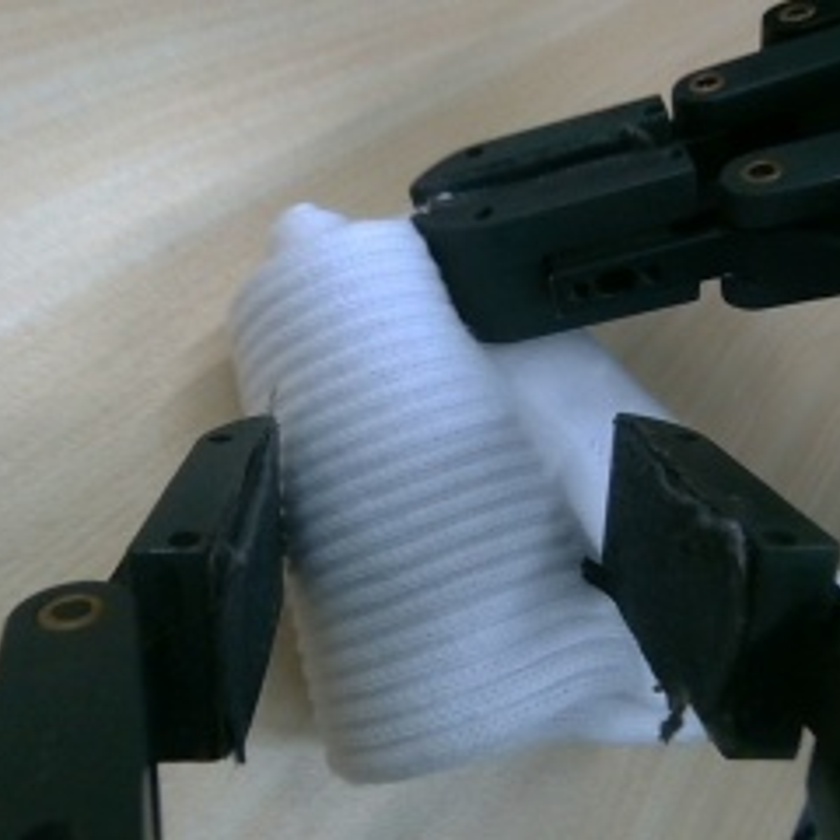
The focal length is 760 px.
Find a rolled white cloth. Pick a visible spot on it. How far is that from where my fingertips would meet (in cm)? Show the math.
Where the fingertips would meet: pixel (449, 471), depth ≈ 11.4 cm
Rolled white cloth: pixel (432, 540), depth ≈ 10.2 cm
Forward = object depth - fingertip depth = 10.2 - 11.4 = -1.2 cm
Right of the fingertips ≈ -0.3 cm
Down from the fingertips ≈ 0.9 cm
Distance = √(forward² + right² + down²) = √((-1.2)² + (-0.3)² + 0.9²) = 1.5 cm
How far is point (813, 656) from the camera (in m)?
0.064
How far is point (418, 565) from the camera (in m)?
0.101
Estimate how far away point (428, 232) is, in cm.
11.0
